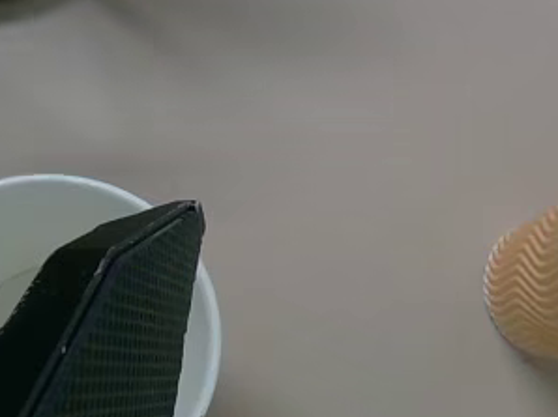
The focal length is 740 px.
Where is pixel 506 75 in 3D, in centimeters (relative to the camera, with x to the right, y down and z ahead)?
(10.1, -5.9, 31.6)

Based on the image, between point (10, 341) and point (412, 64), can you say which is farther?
point (412, 64)

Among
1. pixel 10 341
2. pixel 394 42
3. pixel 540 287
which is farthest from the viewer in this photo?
pixel 394 42

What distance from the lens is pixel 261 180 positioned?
0.276 meters

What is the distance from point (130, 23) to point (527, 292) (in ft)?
0.571

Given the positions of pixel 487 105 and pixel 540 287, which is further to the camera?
pixel 487 105

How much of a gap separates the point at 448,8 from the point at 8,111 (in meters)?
0.181

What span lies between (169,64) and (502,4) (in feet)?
0.509

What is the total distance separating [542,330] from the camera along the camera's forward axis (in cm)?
25.9

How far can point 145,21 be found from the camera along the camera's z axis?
27.5 centimetres

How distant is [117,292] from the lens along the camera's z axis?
0.253 ft

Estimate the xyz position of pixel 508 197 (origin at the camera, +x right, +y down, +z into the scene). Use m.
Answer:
(0.097, -0.004, 0.305)

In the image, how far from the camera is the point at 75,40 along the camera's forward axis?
267 millimetres

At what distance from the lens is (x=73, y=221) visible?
7.82 inches

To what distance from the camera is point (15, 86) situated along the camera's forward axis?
260 mm

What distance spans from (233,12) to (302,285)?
0.108 metres

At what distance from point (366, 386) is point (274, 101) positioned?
0.366 ft

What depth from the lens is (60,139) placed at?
261mm

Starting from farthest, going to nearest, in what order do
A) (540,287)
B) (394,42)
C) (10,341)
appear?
(394,42) > (540,287) > (10,341)

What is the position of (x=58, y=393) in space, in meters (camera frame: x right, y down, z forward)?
(-0.018, 0.015, 0.066)

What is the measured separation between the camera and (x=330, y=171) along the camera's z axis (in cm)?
28.5

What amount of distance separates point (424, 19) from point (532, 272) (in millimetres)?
121

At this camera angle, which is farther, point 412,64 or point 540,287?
point 412,64
